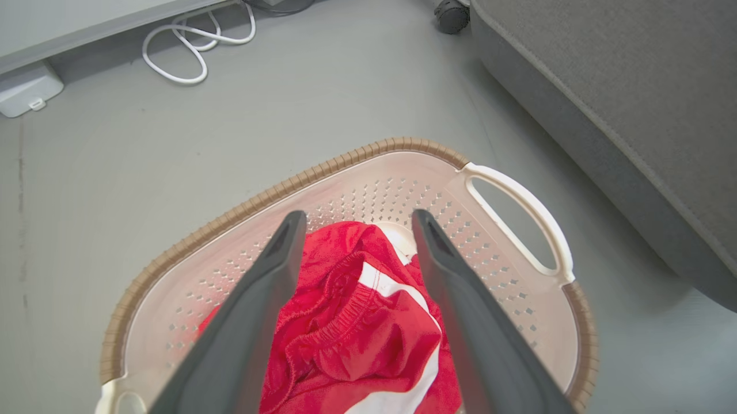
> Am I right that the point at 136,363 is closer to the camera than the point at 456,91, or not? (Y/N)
Y
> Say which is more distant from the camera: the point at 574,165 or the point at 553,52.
the point at 574,165
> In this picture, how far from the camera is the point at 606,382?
30.4 cm
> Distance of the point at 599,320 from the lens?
33.2 cm
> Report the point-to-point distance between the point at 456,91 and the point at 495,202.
21.0 cm
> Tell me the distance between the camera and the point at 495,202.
38.3 cm
